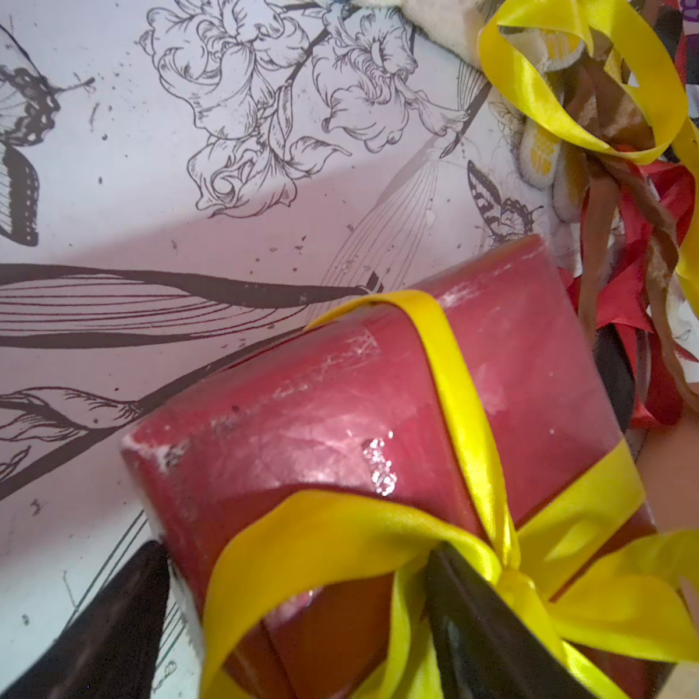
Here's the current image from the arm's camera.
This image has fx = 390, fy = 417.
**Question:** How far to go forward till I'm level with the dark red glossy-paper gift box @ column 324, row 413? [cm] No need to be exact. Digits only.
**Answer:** 1

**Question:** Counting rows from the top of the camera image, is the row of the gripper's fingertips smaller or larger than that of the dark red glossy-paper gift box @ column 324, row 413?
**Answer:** larger

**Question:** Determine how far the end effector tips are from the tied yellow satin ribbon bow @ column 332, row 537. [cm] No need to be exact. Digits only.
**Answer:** 2

